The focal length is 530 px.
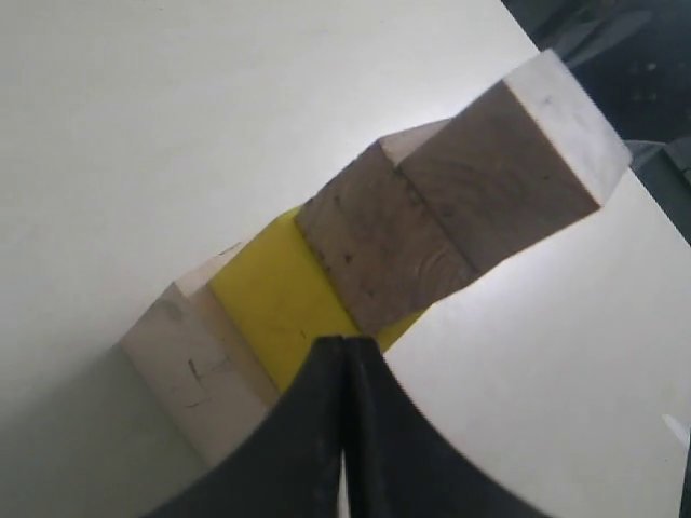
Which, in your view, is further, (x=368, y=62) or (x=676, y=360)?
(x=676, y=360)

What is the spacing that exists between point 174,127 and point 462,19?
0.494 m

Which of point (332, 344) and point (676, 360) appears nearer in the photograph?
point (332, 344)

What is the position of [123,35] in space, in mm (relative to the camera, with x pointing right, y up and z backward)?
(-146, 133, -356)

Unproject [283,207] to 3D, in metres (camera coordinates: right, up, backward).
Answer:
(-0.042, 0.019, -0.370)

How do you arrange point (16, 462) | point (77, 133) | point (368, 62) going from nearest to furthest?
point (16, 462)
point (77, 133)
point (368, 62)

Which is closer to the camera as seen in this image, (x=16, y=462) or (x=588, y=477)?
(x=16, y=462)

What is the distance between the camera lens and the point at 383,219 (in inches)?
6.09

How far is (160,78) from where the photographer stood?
35.8 cm

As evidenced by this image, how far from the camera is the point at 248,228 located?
1.130 ft

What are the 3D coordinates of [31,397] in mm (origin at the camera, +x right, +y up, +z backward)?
(-136, -71, -234)

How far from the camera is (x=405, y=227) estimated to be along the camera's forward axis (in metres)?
0.151

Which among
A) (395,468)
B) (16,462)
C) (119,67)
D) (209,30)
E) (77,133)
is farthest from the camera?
(209,30)

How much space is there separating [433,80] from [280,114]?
0.238 metres

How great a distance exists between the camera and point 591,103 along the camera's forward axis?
0.146 meters

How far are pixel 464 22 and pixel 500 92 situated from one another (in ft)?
2.118

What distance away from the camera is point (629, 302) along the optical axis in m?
0.617

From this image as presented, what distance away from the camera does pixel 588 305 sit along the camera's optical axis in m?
0.558

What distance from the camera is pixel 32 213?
0.270 m

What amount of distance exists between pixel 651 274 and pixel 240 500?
74.9 cm

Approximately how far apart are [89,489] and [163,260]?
0.117 meters

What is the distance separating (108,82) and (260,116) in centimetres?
10.7

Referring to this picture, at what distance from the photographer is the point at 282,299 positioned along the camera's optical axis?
193 mm
